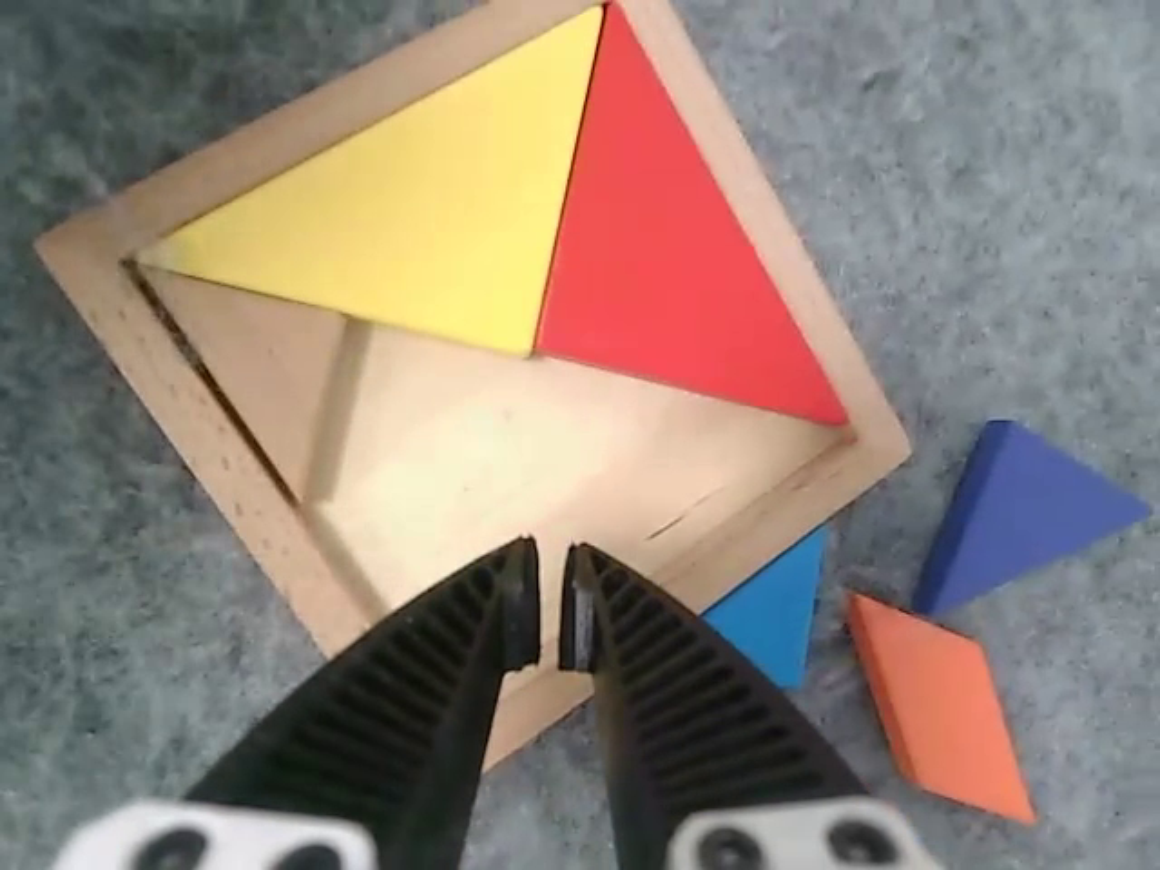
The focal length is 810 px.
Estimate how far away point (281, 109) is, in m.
0.15
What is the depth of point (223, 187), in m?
0.14
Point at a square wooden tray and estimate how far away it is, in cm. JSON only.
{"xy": [368, 457], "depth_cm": 15.5}
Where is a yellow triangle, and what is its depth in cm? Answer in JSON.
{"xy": [421, 225], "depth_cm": 15.0}
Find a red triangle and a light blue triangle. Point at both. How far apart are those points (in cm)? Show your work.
Red triangle: at (662, 294), depth ~ 16.2 cm
Light blue triangle: at (763, 617), depth ~ 16.7 cm
Difference in the image plane ~ 6.9 cm
Depth difference = 16.7 - 16.2 = 0.5 cm
Straight-line distance = sqrt(difference in the image plane**2 + depth difference**2) = sqrt(6.9**2 + 0.5**2) = 6.9 cm
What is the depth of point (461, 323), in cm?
15.2
